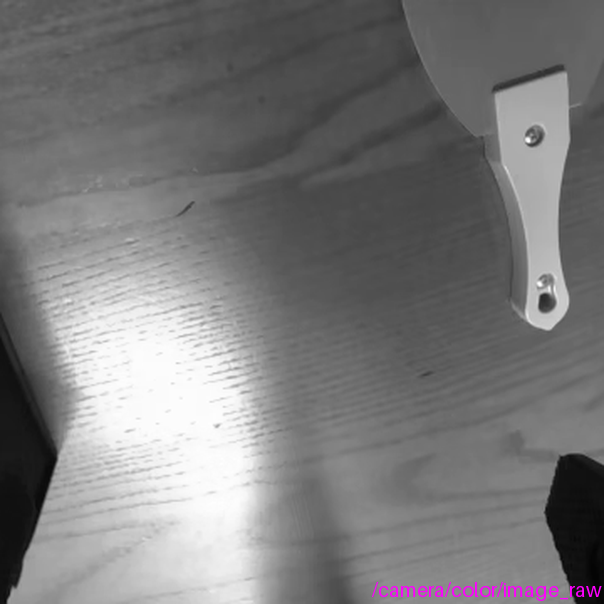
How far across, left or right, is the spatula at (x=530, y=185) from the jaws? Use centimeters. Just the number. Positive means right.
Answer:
+11.3
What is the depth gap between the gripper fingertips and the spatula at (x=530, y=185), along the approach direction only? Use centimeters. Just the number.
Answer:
18.1
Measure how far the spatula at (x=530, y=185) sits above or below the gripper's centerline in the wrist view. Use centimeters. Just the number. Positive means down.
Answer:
-1.5
